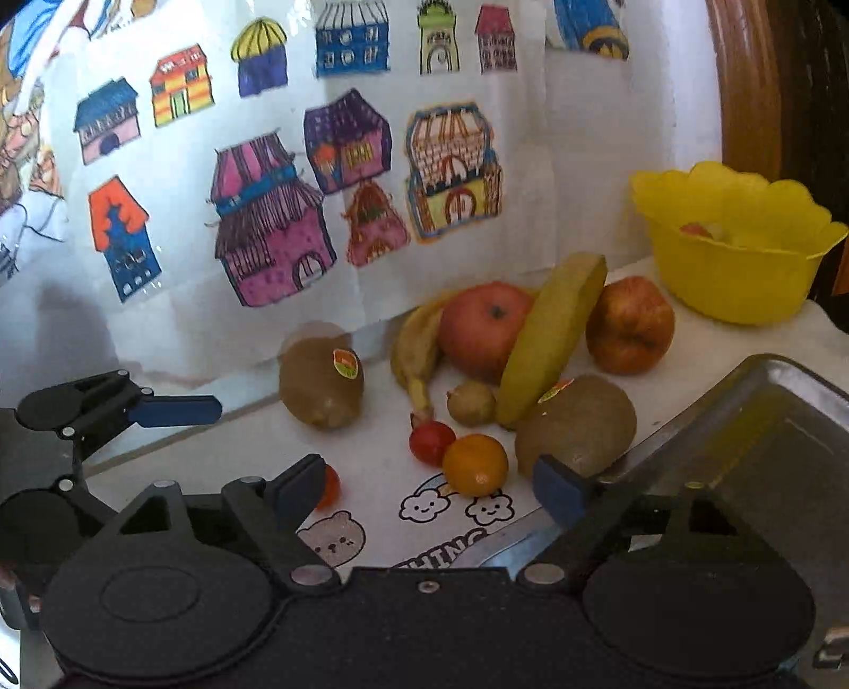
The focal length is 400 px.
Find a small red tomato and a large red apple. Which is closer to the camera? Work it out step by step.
Small red tomato: at (431, 439), depth ≈ 21.0 cm
Large red apple: at (482, 324), depth ≈ 24.2 cm
Depths: 21.0 < 24.2
Answer: small red tomato
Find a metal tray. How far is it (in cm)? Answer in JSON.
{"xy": [764, 439], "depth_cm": 17.6}
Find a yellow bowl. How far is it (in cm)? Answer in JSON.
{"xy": [753, 273], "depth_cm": 21.1}
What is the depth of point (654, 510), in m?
0.073
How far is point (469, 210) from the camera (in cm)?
28.8
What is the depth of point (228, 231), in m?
0.221
